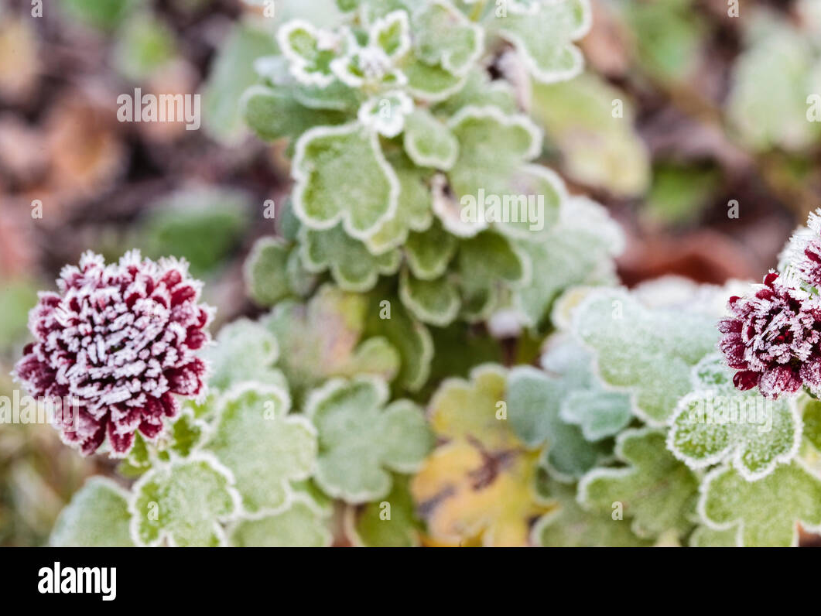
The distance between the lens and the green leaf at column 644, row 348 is 351 mm.
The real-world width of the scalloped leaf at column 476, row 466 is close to 33 mm.
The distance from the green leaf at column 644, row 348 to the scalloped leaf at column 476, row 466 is 68 mm.
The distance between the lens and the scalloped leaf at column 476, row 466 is 393 mm.
